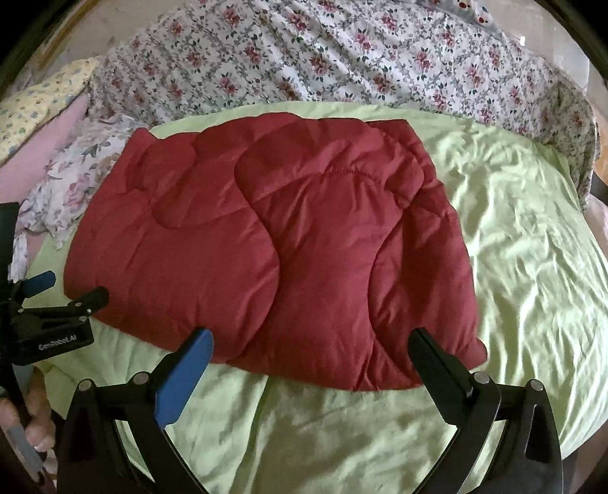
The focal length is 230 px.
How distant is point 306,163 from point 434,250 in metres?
0.13

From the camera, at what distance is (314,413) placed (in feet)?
0.54

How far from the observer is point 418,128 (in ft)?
1.25

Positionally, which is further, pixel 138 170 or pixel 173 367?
pixel 138 170

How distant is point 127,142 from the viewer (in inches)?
10.32

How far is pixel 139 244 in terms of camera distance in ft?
0.58

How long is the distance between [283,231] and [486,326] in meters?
0.21

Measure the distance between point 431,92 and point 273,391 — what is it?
62.7 centimetres

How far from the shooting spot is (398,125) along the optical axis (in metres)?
0.25

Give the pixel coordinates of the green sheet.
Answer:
(532, 236)

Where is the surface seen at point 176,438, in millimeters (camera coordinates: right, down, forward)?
(-133, 180, 154)

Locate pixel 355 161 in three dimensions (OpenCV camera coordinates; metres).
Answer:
(0.044, -0.092, 0.202)

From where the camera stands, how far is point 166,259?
16.1cm

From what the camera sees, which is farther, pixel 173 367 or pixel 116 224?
pixel 116 224

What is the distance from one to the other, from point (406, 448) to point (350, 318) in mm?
126

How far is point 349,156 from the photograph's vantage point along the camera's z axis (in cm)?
20.3

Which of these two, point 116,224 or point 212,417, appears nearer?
point 212,417

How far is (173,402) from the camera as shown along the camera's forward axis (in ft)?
0.21
